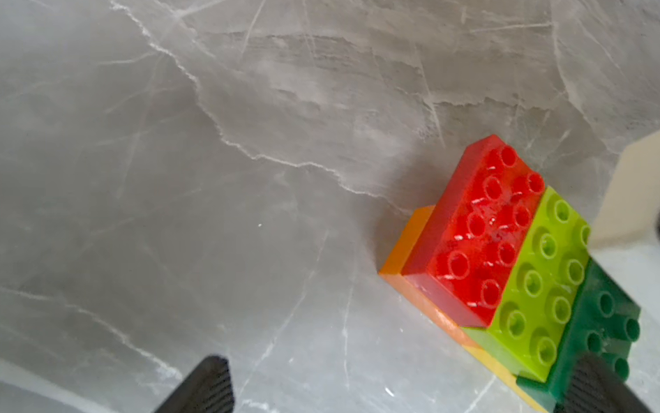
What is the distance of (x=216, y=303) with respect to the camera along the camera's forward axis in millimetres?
183

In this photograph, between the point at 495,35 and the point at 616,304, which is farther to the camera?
the point at 495,35

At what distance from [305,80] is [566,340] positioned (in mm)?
143

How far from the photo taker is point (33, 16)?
6.79 inches

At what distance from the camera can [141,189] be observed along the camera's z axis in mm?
179

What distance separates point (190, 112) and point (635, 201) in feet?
0.504

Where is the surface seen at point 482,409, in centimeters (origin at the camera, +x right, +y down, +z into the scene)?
(6.7, 8.0, 21.3)

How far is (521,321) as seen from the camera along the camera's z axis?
0.580ft

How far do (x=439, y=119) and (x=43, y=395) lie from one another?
0.172m

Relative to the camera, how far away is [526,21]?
0.247 metres

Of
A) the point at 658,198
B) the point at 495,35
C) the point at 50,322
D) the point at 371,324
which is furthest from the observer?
the point at 495,35

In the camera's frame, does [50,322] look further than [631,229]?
Yes

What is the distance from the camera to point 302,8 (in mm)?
204

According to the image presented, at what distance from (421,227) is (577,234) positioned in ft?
0.217

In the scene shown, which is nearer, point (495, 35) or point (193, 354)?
point (193, 354)

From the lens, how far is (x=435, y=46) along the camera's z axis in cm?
22.5

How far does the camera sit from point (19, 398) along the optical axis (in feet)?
0.540

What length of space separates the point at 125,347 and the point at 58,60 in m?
0.094

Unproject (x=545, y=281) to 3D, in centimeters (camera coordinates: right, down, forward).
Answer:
(8.5, 2.7, 18.2)

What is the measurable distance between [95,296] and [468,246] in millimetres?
127

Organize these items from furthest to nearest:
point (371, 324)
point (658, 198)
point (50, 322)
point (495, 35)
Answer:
point (495, 35), point (371, 324), point (50, 322), point (658, 198)

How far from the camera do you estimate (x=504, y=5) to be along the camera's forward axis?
0.242 metres

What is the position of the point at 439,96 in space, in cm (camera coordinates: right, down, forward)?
(5.4, -5.1, 22.2)
